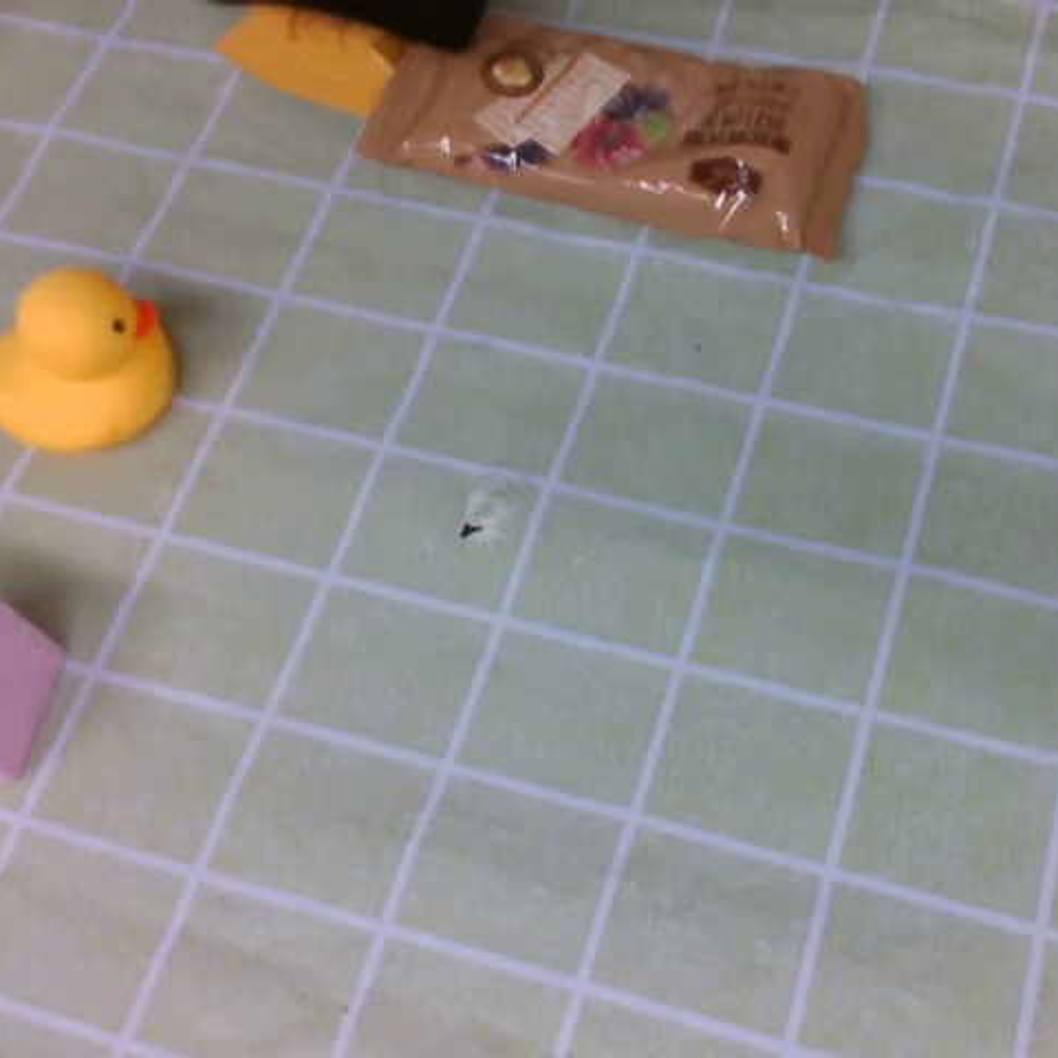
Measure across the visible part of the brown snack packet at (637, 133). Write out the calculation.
Real span ≈ 14.3 cm
Edges: (385, 91), (856, 170)
Span in pixels = √((856 - 385)² + (170 - 91)²) = 478 px
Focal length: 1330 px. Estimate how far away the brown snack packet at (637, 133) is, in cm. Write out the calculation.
Distance from the camera = focal length × real span / span in pixels = 1330 × 14.3 / 478 = 39.8 cm
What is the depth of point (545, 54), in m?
0.398
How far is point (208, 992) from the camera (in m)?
0.306
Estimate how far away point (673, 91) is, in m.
0.394
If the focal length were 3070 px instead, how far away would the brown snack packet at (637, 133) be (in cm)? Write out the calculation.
Distance from the camera = focal length × real span / span in pixels = 3070 × 14.3 / 478 = 91.8 cm
